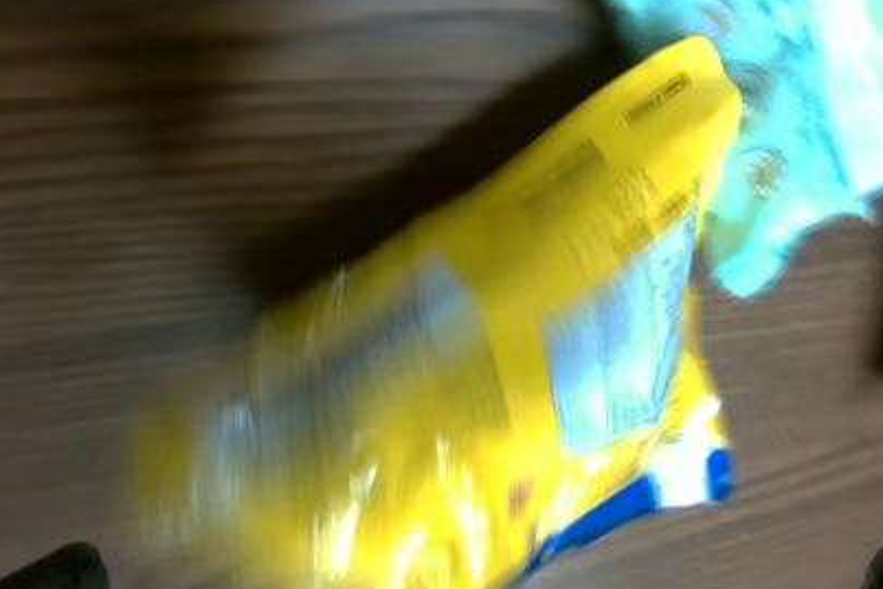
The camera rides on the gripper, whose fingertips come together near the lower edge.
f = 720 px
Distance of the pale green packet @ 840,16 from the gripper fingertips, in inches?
The pale green packet @ 840,16 lies roughly 4.9 in from the fingertips.
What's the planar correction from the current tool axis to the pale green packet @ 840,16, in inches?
The sideways and vertical offset from the gripper's axis to the pale green packet @ 840,16 is 2.8 in to the right and 2.6 in up.
